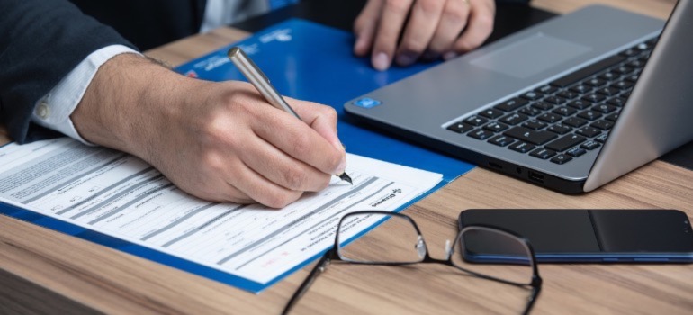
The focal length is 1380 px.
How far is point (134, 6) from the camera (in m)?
1.468
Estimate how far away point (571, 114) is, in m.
1.093
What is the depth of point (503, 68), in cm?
121.0
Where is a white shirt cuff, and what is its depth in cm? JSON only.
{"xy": [72, 93], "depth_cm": 109.9}
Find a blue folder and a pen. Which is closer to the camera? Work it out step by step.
Blue folder: at (328, 84), depth ≈ 121.9 cm
Pen: at (265, 86), depth ≈ 98.1 cm
Comparison: 98.1 < 121.9
Answer: pen
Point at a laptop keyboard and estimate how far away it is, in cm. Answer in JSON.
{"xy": [562, 111], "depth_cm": 109.9}
